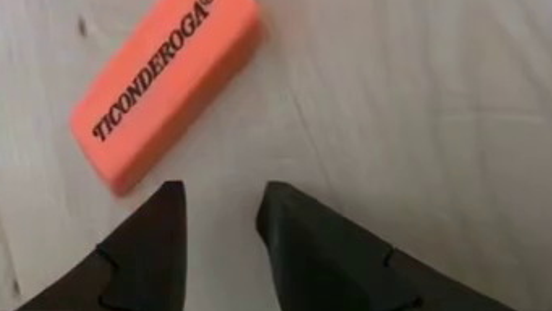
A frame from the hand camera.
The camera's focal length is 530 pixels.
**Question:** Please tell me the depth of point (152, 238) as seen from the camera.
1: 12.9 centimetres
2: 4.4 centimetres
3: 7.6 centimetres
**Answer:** 3: 7.6 centimetres

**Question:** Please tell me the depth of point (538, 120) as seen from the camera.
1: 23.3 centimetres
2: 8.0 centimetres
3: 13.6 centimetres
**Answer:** 2: 8.0 centimetres

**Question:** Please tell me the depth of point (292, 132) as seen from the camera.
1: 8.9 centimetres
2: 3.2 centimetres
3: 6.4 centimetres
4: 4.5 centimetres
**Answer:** 1: 8.9 centimetres

